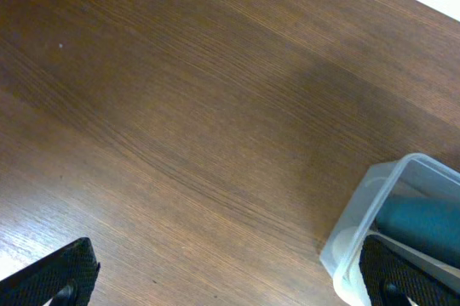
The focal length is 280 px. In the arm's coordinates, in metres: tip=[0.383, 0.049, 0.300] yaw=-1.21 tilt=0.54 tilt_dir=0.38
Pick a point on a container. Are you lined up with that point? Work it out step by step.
Container: at (413, 177)
Where the gripper would land: (233, 194)
Gap right in the image: about 0.246 m
Gap up in the image: about 0.027 m
Image right, in the arm's axes = (cos(yaw), sin(yaw)) = (cos(-1.21), sin(-1.21)) = (0.353, -0.936)
Image up, in the arm's axes = (-sin(yaw), cos(yaw)) = (0.936, 0.353)
Move = gap right * image right + gap up * image up = 0.246 * (0.353, -0.936) + 0.027 * (0.936, 0.353) = (0.112, -0.221) m
New position = tip + move = (0.383, 0.049) + (0.112, -0.221) = (0.495, -0.172) m
Length of the move = sqrt(0.112^2 + (-0.221)^2) = 0.248 m
Lined up (within 0.02 m)? 0.248 >= 0.02, so no
